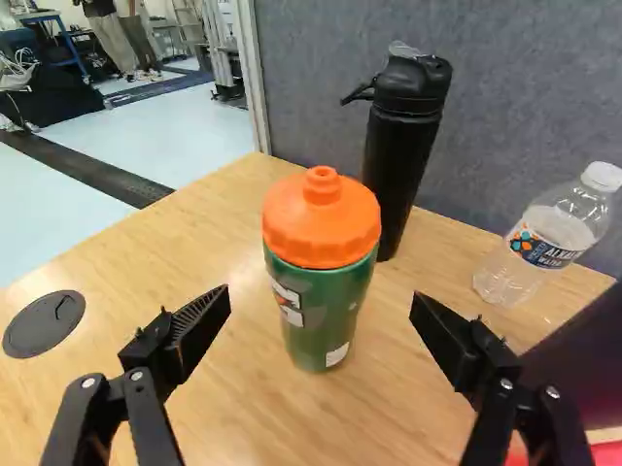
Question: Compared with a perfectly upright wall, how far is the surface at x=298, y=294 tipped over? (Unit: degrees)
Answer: 1 deg.

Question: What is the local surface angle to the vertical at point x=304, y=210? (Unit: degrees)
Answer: 74 deg.

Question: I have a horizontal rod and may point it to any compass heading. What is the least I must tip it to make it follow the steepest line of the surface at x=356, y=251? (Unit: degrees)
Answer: 74 deg.

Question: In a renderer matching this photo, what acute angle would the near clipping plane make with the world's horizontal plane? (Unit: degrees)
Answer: 46 deg.

